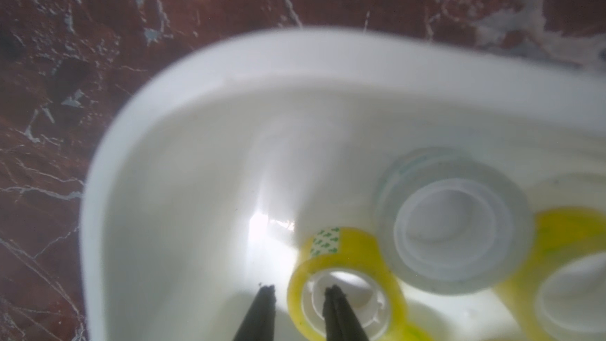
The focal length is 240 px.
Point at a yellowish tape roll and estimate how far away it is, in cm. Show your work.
Pixel: (340, 259)
Opposite edges: (288, 285), (400, 291)
Size in the image = √((400 - 288)² + (291 - 285)²) = 112 px
Real size ≈ 4.5 cm
Distance = focal length × real size / size in the image = 240 × 4.5 / 112 = 9.6 cm
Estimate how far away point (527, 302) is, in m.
0.08
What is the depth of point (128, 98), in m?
0.12
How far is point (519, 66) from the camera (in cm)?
7.9
